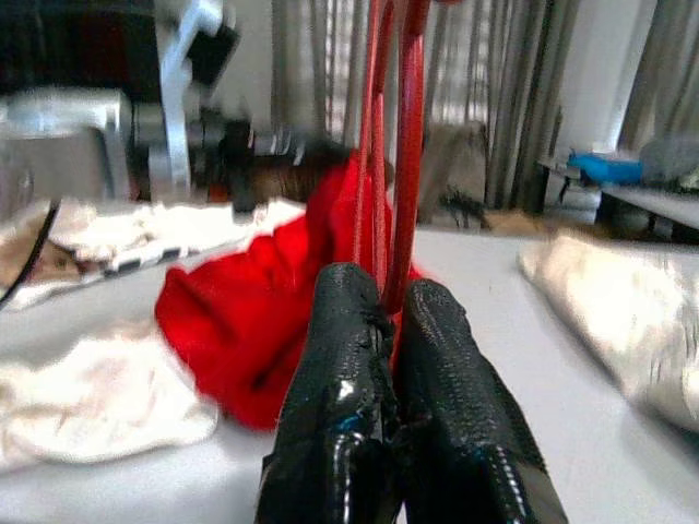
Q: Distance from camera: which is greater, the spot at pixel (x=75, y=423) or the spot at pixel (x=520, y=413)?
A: The spot at pixel (x=75, y=423).
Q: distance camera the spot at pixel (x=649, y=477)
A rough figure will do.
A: Approximately 28 cm.
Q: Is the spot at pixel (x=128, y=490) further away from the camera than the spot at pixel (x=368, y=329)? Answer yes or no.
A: Yes.
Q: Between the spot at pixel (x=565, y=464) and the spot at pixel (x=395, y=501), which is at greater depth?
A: The spot at pixel (x=565, y=464).
